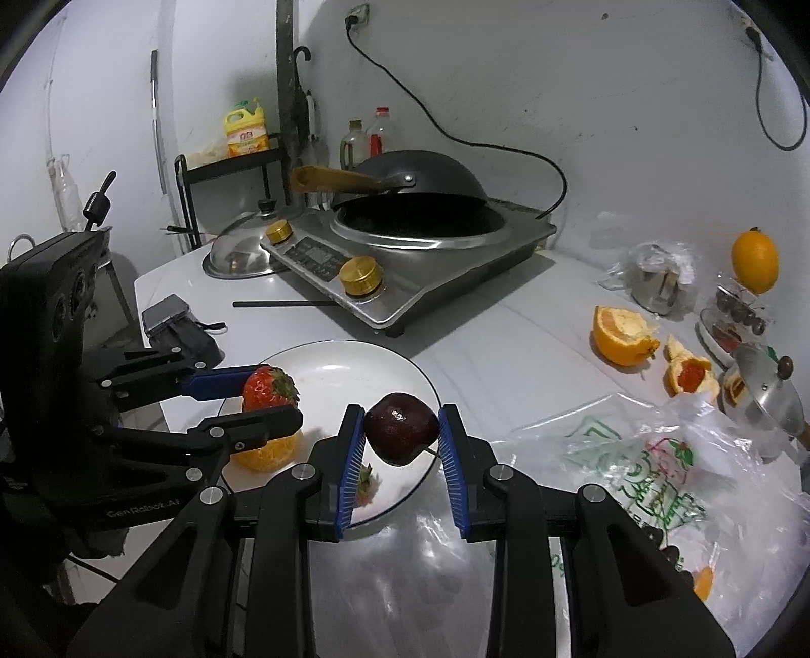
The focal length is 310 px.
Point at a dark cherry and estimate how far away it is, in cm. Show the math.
Pixel: (399, 428)
Edge pixels: (373, 450), (426, 405)
Size in the image = √((426 - 373)² + (450 - 405)²) = 70 px
Real size ≈ 2.7 cm
Depth = focal length × real size / size in the image = 310 × 2.7 / 70 = 12.0 cm
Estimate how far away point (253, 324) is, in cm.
38.4
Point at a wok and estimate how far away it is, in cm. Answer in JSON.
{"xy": [439, 175], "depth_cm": 45.9}
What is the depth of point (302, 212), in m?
0.606
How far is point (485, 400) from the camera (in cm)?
28.0
